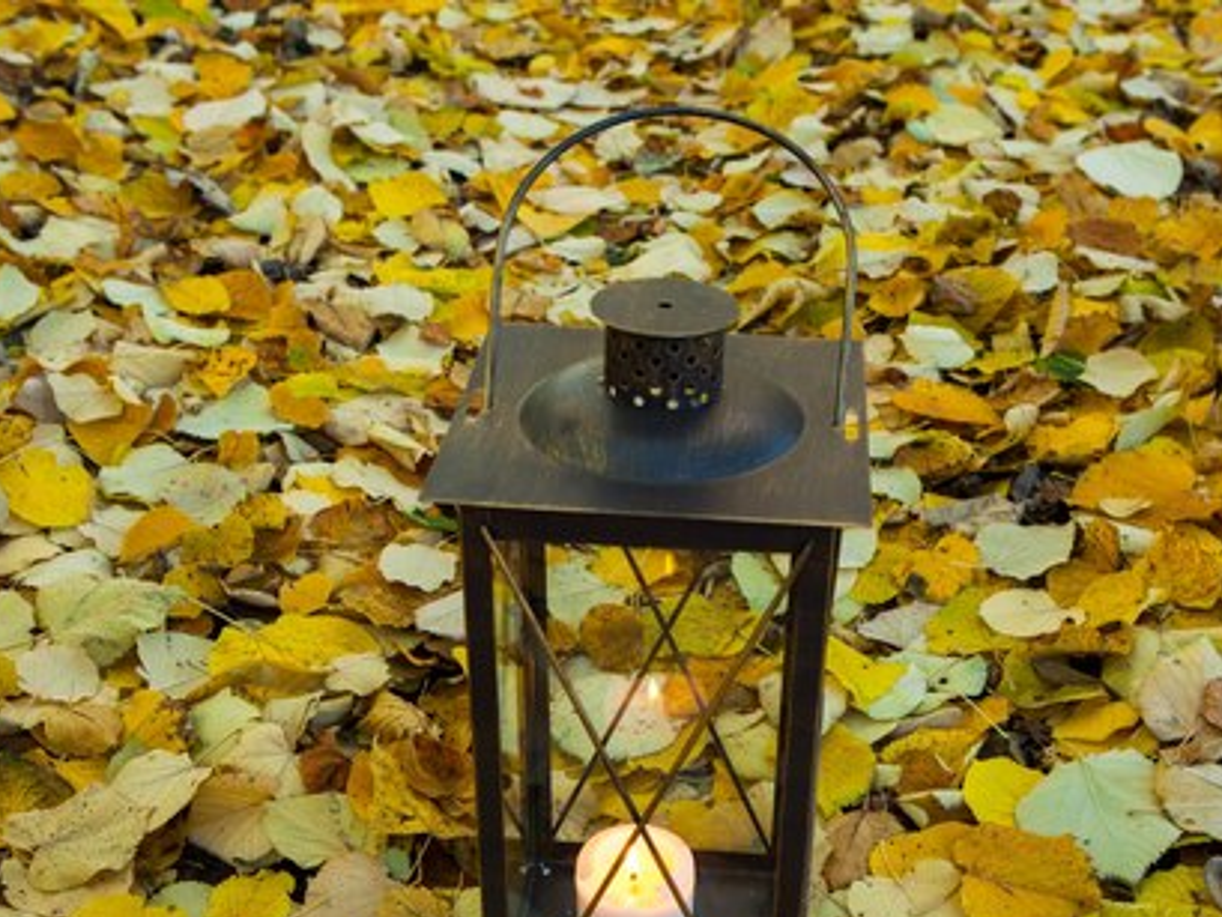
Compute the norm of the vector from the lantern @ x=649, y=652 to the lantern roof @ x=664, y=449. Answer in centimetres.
about 20.1 centimetres
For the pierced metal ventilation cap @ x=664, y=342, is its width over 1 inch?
yes
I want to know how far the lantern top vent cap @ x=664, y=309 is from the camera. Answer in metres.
about 0.846 metres
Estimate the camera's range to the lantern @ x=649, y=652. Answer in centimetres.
about 102.7 centimetres
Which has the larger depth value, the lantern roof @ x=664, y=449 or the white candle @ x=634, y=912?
the white candle
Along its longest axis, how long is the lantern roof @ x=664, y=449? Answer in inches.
about 5.6 inches
